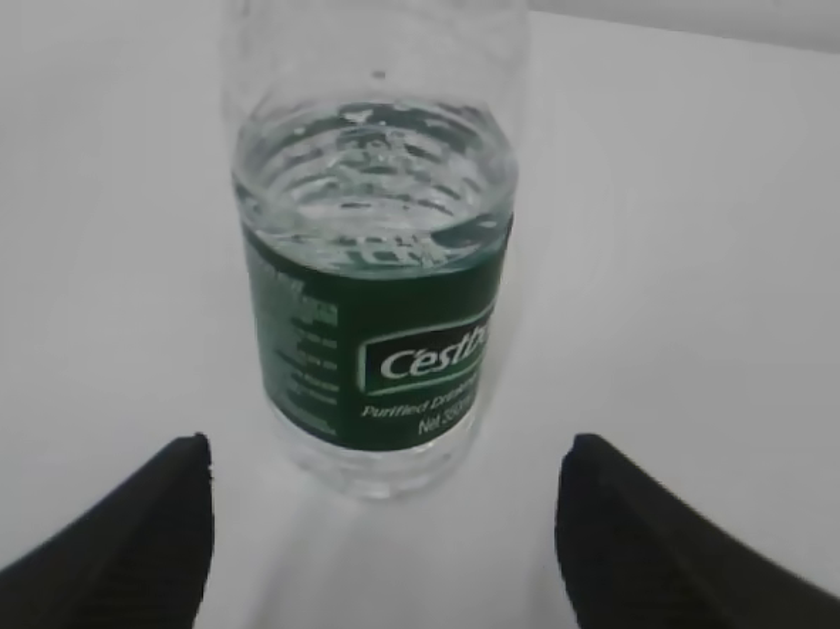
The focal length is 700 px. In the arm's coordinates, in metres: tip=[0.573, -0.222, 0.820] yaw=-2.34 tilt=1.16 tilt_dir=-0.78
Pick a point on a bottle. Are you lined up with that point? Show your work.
Bottle: at (373, 284)
Going straight down, the gripper lands at: (372, 599)
Error right in the picture ≈ -0.002 m
Error up in the picture ≈ 0.030 m
Picture right, in the arm's axes = (cos(yaw), sin(yaw)) = (cos(-2.34), sin(-2.34)) = (-0.696, -0.718)
Picture up, in the arm's axes = (-sin(yaw), cos(yaw)) = (0.718, -0.696)
Move = error right × picture right + error up × picture up = -0.002 × (-0.696, -0.718) + 0.030 × (0.718, -0.696) = (0.023, -0.019) m
Target = tip + move = (0.573, -0.222) + (0.023, -0.019) = (0.596, -0.241) m
Distance to move = √(0.023² + (-0.019)²) = 0.030 m
Lined up (within 0.02 m)? 0.030 ≥ 0.02, so no
